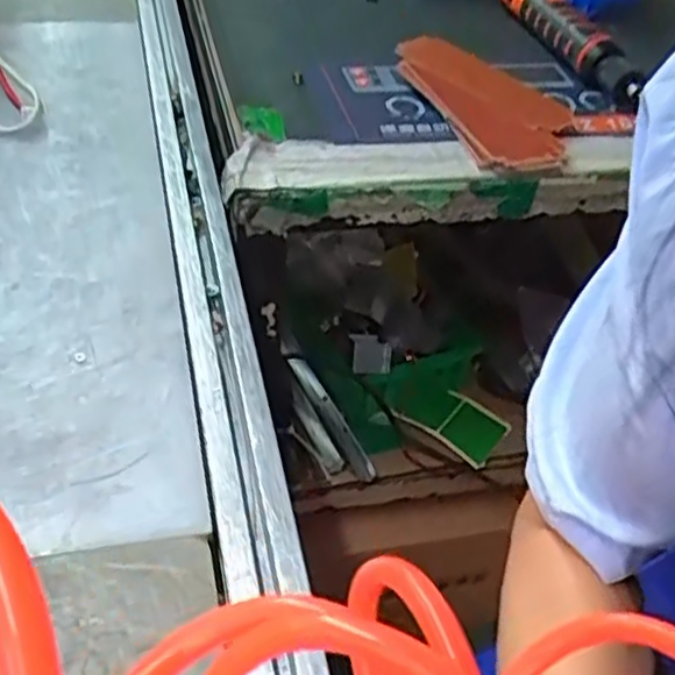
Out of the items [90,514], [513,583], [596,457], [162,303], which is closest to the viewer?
[596,457]

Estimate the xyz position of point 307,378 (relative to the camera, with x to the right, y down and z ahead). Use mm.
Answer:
(-35, 49, 977)

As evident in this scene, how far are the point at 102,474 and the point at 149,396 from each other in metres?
0.06

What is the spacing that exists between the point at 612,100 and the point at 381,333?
351mm

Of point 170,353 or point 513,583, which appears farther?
point 170,353

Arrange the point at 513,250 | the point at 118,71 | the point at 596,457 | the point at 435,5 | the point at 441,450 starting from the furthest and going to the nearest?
the point at 513,250 → the point at 441,450 → the point at 435,5 → the point at 118,71 → the point at 596,457

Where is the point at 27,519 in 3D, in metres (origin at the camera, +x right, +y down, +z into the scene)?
(-0.156, 0.092, 0.415)

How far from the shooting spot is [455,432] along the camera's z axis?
0.95m

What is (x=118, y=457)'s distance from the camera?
0.45 m

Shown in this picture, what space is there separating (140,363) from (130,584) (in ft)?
0.49

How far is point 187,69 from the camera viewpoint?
28.98 inches

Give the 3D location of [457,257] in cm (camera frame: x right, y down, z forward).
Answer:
(15.1, -10.0, 104.1)

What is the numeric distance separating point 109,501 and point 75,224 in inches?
9.18

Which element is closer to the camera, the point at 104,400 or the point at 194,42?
the point at 104,400

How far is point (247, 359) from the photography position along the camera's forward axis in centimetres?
50.0

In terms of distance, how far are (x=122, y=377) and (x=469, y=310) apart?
59.0 centimetres

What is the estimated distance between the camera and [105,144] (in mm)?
662

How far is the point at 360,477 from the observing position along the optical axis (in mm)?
892

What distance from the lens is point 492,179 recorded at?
639mm

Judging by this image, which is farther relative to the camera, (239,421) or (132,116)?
(132,116)

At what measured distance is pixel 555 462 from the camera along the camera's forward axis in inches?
13.69

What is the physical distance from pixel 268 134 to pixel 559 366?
1.140 ft

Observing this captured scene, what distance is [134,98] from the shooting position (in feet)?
2.31
